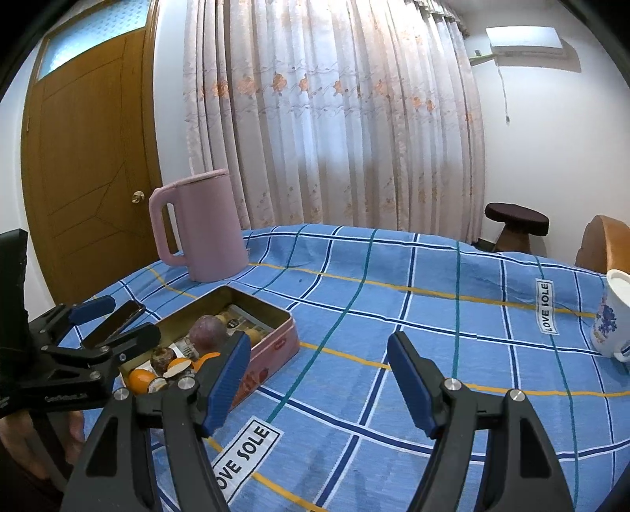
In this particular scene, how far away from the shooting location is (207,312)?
325 mm

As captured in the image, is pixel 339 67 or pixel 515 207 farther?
pixel 515 207

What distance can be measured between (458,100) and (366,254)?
2042 millimetres

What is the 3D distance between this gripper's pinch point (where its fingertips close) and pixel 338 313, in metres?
0.200

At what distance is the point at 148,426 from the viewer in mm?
58

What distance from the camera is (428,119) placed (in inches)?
52.61

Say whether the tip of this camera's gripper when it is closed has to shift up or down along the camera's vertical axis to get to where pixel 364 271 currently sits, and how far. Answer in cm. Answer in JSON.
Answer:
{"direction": "up", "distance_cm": 3.7}

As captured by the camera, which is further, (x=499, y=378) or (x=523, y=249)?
(x=523, y=249)

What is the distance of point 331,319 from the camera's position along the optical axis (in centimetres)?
31.5

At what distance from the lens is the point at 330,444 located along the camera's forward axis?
6.34 inches

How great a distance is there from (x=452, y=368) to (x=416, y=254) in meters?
0.202

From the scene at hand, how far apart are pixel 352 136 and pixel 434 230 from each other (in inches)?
39.13

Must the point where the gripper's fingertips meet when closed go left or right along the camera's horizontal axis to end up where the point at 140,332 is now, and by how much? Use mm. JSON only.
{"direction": "left", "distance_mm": 117}

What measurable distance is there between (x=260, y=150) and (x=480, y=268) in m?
0.980

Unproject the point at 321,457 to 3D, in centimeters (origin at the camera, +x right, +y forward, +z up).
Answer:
(0.3, 15.1, -14.8)

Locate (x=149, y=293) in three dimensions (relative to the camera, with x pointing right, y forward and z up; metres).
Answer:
(-0.353, 0.419, -0.047)

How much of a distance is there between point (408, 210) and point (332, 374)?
4.755 feet

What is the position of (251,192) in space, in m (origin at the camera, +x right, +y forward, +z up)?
(-0.303, 1.033, 0.361)

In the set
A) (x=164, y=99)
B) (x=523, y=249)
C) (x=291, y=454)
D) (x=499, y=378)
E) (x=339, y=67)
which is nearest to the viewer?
(x=291, y=454)

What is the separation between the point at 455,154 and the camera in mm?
1569

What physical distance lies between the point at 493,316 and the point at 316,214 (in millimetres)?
1070

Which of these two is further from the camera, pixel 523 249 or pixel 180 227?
pixel 523 249

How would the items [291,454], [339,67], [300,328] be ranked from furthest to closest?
[339,67] → [300,328] → [291,454]

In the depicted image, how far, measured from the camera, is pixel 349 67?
3.206 feet

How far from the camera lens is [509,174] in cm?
162.5

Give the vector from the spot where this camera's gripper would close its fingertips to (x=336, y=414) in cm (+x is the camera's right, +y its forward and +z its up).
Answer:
(1.6, 6.0, -9.1)

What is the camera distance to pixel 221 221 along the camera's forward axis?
43.1cm
